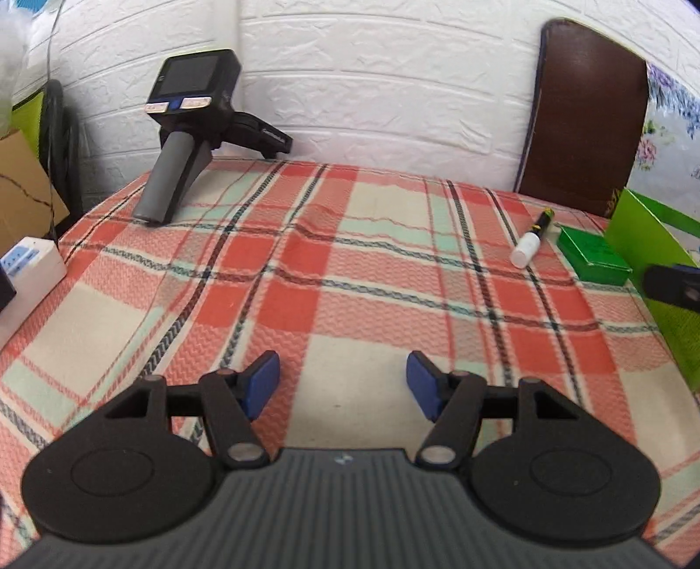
(1) Now determine: the point at column 539, row 144 or the point at column 294, row 250, which is farther from the camera? Answer in JSON.
Solution: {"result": "point at column 539, row 144"}
(2) i need the depth for the point at column 411, row 314
[cm] Answer in JSON.
Solution: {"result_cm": 18.9}
(3) How do the plaid cloth seen at column 332, row 280 and the point at column 180, row 485 compare, which is closer to the camera? Answer in JSON.
Solution: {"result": "point at column 180, row 485"}
(4) how much farther is the point at column 478, row 331 compared to the point at column 142, row 394
[cm] Answer in JSON.
Solution: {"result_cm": 10.3}
(5) Check whether the distance from the camera to the point at column 499, row 194 exceeds 59 cm. Answer in JSON.
Solution: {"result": false}
(6) Find the real distance, not the image one, between the point at column 180, row 485 and the plaid cloth seen at column 332, row 280. [cm] Answer in JSON.
Solution: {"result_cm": 16.7}
(7) Calculate the distance from the point at column 478, row 331 to the point at column 411, row 314. [cm] Answer in JSON.
Solution: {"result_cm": 4.2}
